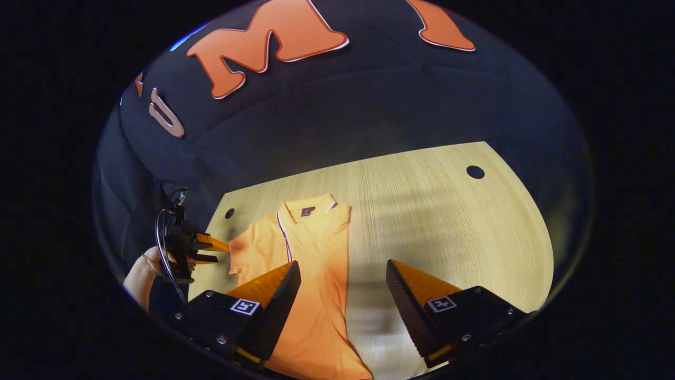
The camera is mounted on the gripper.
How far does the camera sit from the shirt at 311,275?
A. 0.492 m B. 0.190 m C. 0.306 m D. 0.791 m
C
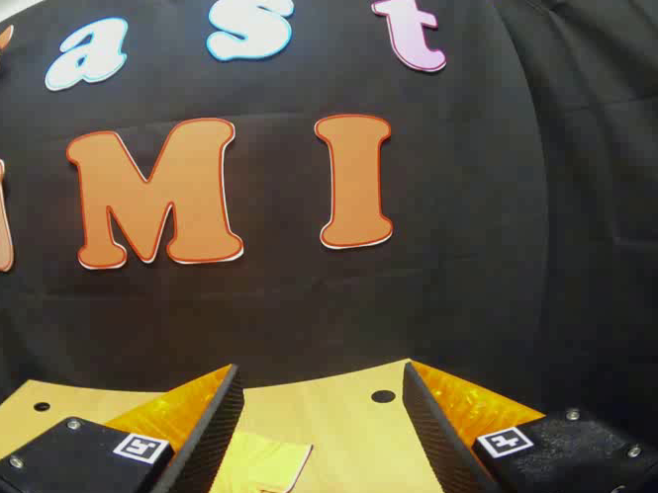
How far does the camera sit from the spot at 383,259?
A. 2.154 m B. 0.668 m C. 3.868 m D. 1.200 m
B
